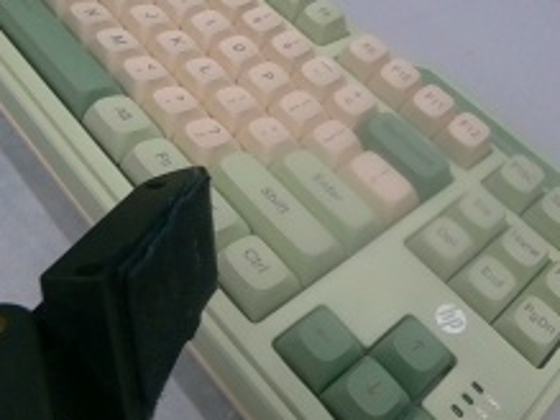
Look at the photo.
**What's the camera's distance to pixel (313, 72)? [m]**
~0.218 meters

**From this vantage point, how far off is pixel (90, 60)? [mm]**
~208 millimeters

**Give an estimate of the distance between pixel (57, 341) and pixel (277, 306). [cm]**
~9.6 centimeters

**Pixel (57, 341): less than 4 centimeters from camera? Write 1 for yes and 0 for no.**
0

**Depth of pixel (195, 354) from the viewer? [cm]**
~17.0 centimeters

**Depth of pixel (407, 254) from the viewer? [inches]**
~7.1 inches

